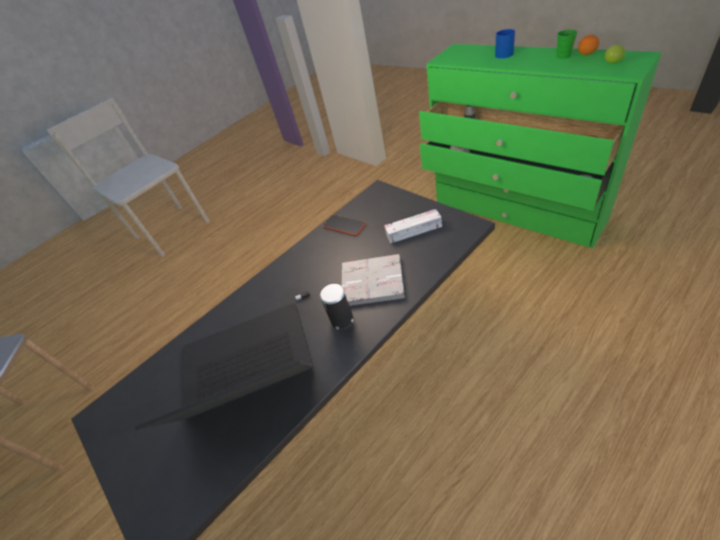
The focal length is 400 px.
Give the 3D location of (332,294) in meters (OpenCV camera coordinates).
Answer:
(-0.071, 0.064, 1.035)

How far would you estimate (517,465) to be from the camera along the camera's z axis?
139.4 centimetres

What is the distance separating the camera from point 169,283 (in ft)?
8.060

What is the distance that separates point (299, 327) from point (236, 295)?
28.7 centimetres

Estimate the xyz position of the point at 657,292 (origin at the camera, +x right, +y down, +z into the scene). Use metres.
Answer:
(1.304, 0.101, 1.748)

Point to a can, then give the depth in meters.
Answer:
(337, 306), 1.031 meters

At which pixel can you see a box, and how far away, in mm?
[373, 280], 1181 mm

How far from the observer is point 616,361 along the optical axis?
157.6 cm

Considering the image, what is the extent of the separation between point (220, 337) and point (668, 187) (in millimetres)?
2412

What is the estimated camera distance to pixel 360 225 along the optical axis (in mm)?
1389

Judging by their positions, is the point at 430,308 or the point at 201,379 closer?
the point at 201,379

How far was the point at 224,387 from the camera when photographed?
1035 mm

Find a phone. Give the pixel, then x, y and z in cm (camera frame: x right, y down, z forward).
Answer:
(344,225), at (-5.6, -15.7, 140.7)

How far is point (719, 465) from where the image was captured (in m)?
1.279

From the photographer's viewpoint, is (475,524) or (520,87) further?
(520,87)

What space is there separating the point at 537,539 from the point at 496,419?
0.385m

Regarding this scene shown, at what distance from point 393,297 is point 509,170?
3.450 feet

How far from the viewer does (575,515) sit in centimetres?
126.5

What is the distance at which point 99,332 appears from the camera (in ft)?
7.487

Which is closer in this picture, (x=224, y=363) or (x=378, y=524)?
(x=224, y=363)
